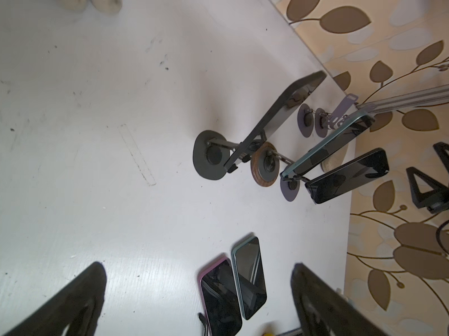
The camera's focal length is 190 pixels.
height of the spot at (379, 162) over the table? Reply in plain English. Its height is 156 mm.
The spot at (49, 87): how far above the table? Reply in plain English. Its height is 0 mm.
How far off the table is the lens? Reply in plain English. It's 265 mm up.
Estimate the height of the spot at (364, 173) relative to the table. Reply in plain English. It's 135 mm up.
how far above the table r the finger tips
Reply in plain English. The tips are 185 mm up.
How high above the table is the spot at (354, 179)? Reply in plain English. It's 120 mm up.
